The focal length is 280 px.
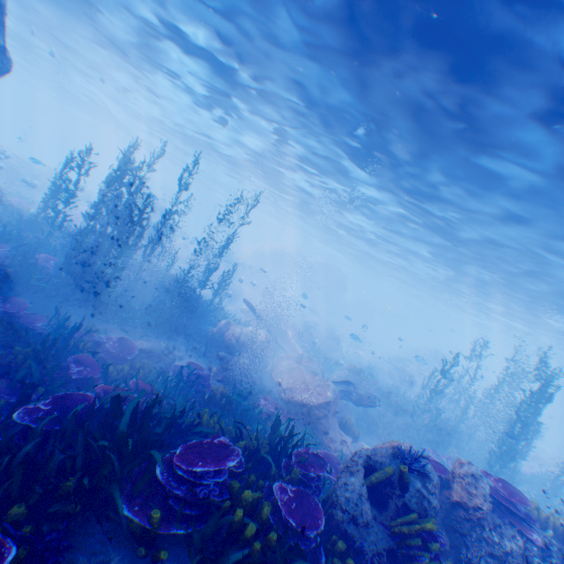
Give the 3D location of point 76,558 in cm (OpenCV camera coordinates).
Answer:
(-243, 327, 334)

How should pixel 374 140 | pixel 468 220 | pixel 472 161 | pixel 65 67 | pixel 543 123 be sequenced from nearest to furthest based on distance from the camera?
pixel 543 123 → pixel 472 161 → pixel 374 140 → pixel 468 220 → pixel 65 67

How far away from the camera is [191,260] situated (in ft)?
45.2

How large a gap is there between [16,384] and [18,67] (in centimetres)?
5952

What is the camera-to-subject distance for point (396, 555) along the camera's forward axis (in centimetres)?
470

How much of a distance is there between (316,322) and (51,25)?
35071 millimetres

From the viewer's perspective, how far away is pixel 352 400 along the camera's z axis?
13406 millimetres

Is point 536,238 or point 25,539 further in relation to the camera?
point 536,238

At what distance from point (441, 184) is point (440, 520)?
1319cm

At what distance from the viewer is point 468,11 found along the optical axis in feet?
21.3

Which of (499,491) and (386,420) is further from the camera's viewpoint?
(386,420)

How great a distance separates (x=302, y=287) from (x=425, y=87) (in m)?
39.0

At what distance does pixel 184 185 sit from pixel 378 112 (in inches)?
373

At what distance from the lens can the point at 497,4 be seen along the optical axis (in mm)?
6113

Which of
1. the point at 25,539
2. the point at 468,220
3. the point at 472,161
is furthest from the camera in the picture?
the point at 468,220

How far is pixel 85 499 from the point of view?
12.4 ft

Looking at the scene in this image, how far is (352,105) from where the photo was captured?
456 inches

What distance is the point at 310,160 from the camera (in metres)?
19.0

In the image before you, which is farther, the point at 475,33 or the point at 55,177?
the point at 55,177

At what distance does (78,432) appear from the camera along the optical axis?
4.50 meters

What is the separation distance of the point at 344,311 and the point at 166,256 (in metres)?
28.3

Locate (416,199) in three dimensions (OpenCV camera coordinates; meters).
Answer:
(7.86, -4.82, 16.48)

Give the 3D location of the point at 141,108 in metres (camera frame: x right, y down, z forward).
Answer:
(-14.16, -17.44, 28.41)
